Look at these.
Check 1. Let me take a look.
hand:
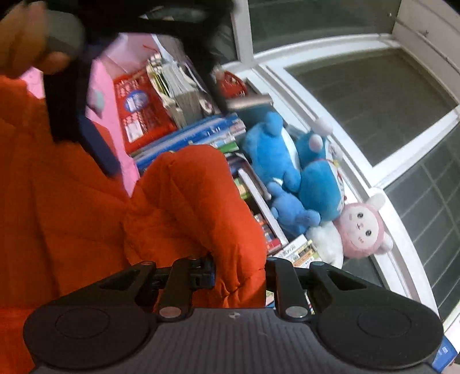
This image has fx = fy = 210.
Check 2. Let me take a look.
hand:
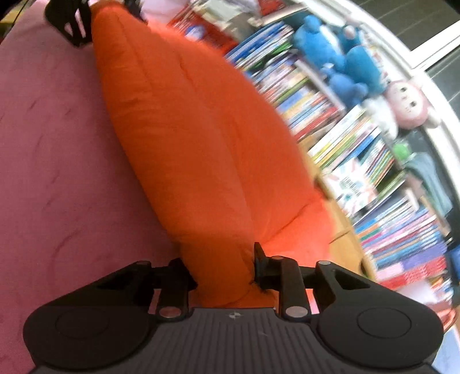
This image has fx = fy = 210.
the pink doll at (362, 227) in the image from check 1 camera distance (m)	0.476
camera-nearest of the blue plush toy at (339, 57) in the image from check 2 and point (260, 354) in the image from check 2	point (260, 354) in the image from check 2
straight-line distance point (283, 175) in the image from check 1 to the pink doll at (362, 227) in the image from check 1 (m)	0.244
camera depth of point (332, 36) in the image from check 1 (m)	0.826
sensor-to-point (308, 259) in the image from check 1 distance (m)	0.451
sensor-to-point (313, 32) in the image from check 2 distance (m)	0.440
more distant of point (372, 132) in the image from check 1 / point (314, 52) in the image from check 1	point (314, 52) in the image from check 1
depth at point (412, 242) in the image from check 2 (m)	0.418
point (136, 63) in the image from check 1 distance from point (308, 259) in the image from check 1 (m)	0.802
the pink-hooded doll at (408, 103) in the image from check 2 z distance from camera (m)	0.419
